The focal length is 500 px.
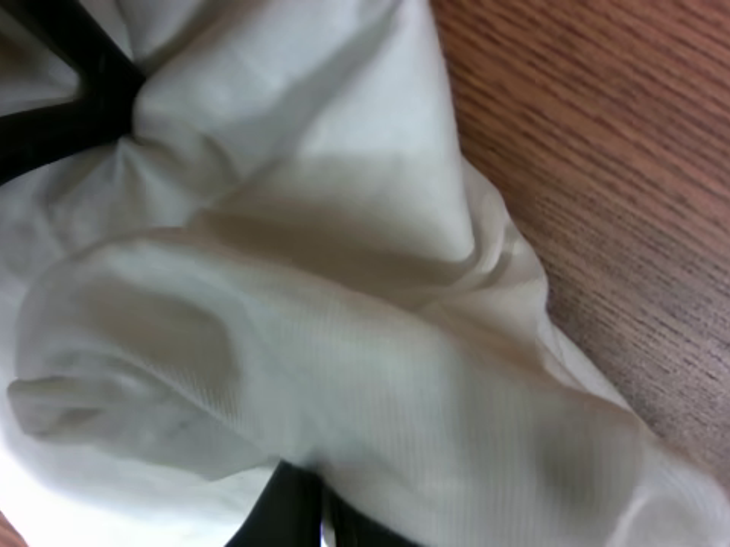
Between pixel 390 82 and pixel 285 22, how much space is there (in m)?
0.024

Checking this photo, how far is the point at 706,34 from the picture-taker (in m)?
0.116

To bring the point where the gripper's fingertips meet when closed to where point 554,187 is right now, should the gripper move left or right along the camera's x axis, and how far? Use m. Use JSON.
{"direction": "right", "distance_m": 0.054}

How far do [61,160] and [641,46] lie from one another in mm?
136

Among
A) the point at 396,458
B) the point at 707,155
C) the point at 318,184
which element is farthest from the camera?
the point at 707,155

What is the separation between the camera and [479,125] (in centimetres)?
12.6

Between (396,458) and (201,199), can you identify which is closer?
(396,458)

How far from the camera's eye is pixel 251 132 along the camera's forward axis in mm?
102

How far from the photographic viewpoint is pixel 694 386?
0.137 m

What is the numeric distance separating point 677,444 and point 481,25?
0.408 feet

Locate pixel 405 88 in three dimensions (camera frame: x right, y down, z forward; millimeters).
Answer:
(8, -36, 95)

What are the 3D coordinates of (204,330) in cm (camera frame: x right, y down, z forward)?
(-2.9, 1.0, 8.6)

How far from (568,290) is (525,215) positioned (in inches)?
0.93

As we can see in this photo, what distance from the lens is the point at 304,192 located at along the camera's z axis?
10.2 cm

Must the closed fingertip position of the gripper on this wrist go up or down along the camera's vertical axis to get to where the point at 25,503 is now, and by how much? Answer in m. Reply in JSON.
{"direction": "down", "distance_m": 0.026}

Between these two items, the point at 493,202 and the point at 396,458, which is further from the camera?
the point at 493,202

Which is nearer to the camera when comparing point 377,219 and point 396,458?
point 396,458

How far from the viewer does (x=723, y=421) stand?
0.455 ft

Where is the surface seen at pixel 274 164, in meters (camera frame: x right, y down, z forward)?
(-0.019, -0.023, 0.102)

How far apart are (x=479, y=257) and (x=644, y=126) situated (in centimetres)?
5.8

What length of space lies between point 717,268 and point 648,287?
1.6 centimetres

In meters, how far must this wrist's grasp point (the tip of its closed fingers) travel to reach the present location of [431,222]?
0.049

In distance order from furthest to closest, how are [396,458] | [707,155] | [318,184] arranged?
[707,155] > [318,184] > [396,458]

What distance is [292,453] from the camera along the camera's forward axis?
80 mm

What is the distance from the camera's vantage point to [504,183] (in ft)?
0.422

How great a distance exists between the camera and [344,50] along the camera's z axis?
0.096m

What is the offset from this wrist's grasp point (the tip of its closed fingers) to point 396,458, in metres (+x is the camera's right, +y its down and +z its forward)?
(0.011, -0.006, -0.019)
